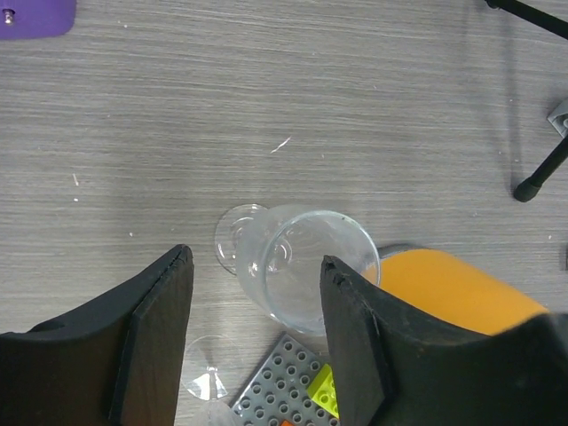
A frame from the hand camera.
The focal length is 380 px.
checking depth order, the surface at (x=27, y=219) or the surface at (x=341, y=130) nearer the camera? The surface at (x=27, y=219).
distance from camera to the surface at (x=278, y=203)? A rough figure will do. 364 millimeters.
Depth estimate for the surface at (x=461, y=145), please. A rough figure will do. 405 millimeters.
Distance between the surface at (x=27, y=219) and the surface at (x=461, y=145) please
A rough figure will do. 421 millimeters.
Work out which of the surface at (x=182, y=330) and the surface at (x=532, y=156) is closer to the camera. The surface at (x=182, y=330).
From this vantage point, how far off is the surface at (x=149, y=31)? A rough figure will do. 341 millimeters.
